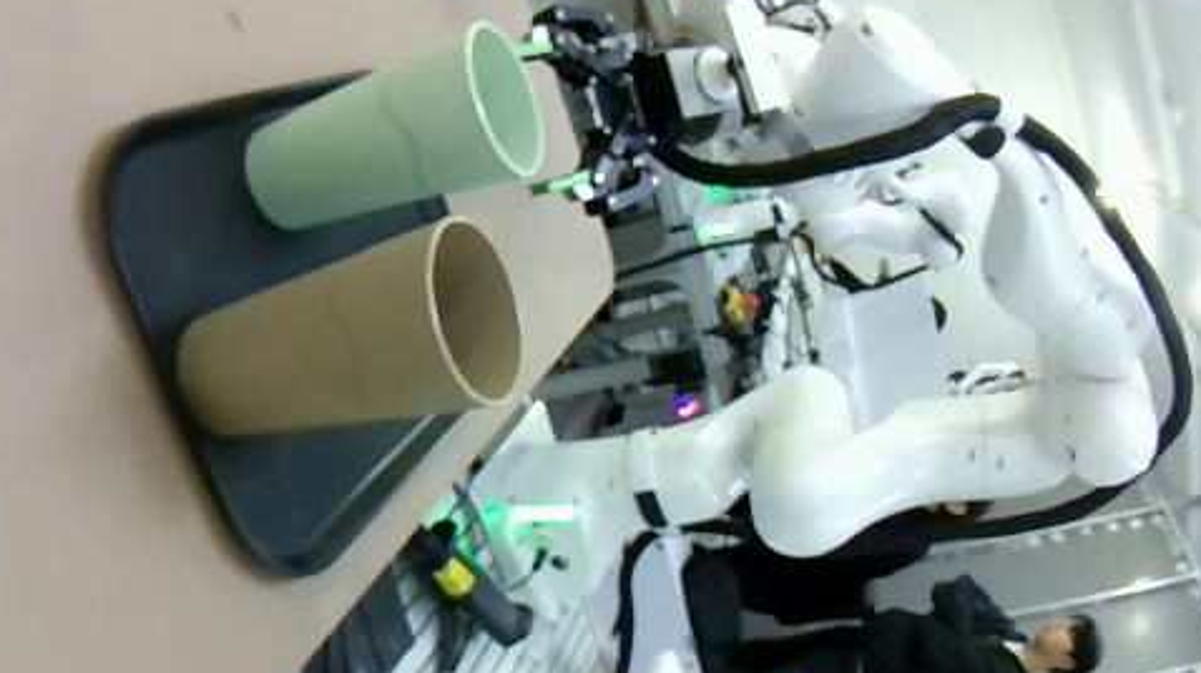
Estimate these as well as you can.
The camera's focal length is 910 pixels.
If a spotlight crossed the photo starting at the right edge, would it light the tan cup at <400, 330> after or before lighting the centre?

after

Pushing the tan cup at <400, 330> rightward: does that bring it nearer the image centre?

yes

